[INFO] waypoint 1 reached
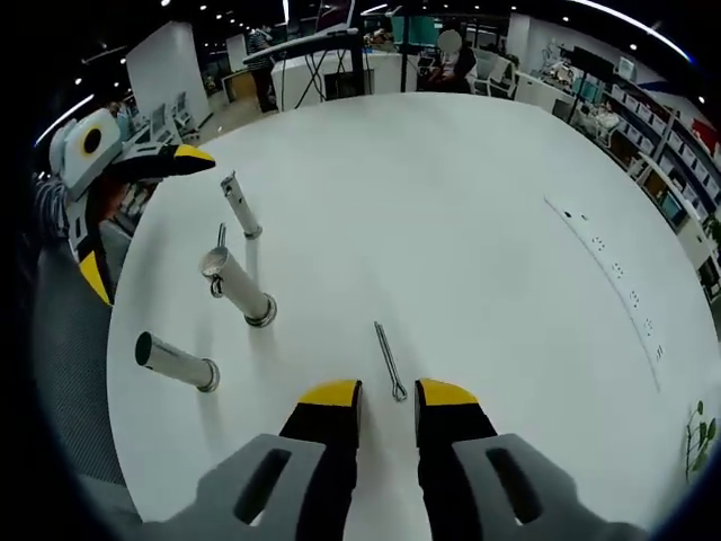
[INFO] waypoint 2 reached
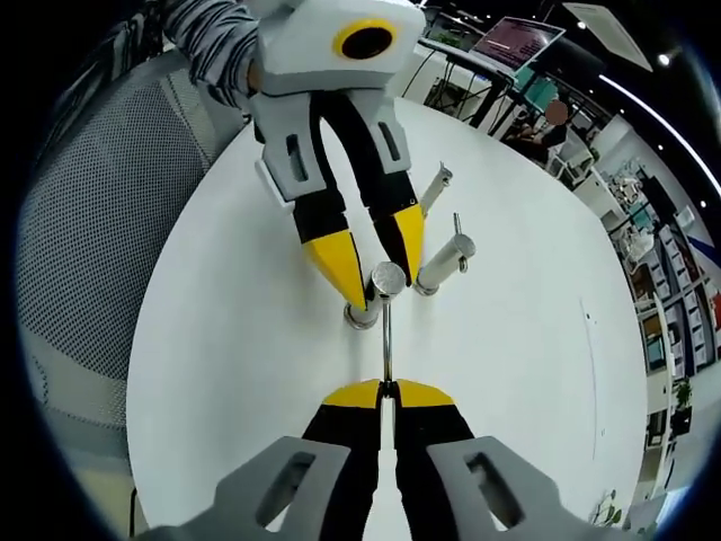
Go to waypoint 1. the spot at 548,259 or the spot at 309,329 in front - The spot at 309,329
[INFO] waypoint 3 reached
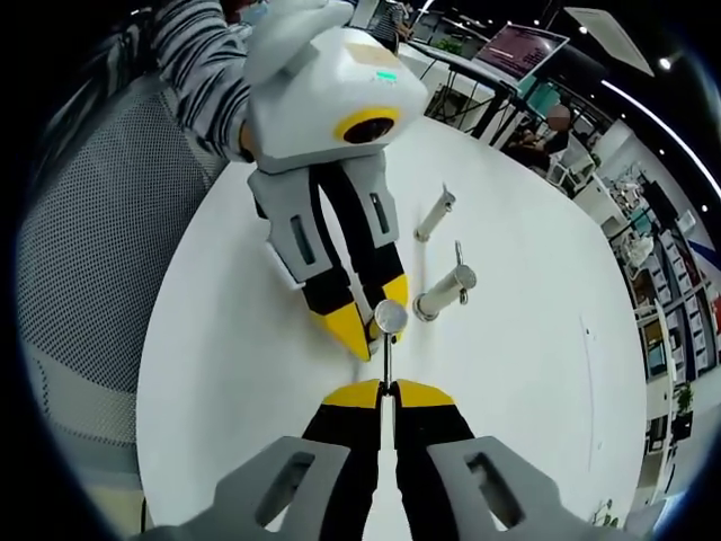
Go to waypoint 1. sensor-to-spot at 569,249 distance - 188 mm
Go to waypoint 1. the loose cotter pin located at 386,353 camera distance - 141 mm
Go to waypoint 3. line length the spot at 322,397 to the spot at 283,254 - 106 mm
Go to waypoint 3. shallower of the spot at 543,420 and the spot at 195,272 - The spot at 195,272
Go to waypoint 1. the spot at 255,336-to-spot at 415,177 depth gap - 93 mm
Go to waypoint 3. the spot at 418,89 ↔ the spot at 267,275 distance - 170 mm
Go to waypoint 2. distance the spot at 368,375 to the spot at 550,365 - 222 mm
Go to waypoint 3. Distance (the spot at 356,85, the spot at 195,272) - 189 mm
